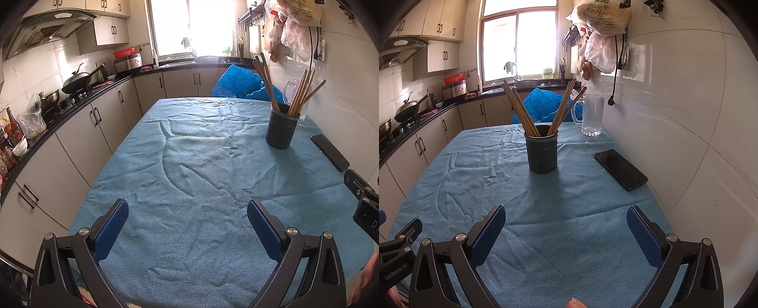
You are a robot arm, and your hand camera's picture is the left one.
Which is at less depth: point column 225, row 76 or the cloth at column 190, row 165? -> cloth at column 190, row 165
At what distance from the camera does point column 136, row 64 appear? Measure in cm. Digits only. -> 132.9
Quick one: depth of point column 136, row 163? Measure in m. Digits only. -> 0.331
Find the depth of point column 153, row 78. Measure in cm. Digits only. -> 141.1
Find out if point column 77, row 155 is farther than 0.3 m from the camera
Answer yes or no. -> yes
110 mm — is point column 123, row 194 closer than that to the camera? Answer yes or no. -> no
